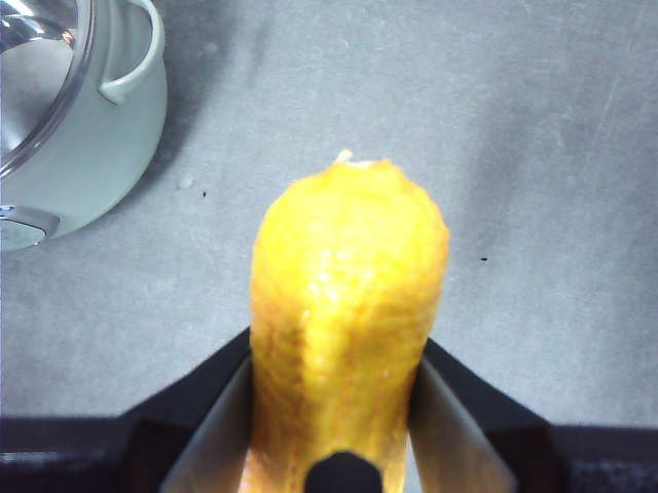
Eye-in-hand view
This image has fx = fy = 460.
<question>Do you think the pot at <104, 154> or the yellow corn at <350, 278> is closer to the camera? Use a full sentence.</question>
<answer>Comparing the pot at <104, 154> and the yellow corn at <350, 278>, the smaller distance from the camera belongs to the yellow corn.</answer>
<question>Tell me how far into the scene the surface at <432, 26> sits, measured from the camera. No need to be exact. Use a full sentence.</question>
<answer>The z-distance from the camera to the surface at <432, 26> is 42 cm.</answer>
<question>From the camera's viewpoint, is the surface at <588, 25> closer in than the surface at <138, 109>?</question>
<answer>no</answer>
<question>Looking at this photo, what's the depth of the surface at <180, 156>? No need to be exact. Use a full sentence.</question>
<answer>By my estimate, the surface at <180, 156> is 41 cm from the camera.</answer>
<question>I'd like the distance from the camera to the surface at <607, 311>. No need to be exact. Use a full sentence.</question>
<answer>The surface at <607, 311> sits 39 cm from the camera.</answer>
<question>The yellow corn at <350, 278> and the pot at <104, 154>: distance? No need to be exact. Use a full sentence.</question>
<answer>The yellow corn at <350, 278> and the pot at <104, 154> are 30 cm apart.</answer>
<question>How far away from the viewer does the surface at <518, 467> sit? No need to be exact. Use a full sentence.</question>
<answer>In this image, the depth of the surface at <518, 467> is roughly 7 cm.</answer>
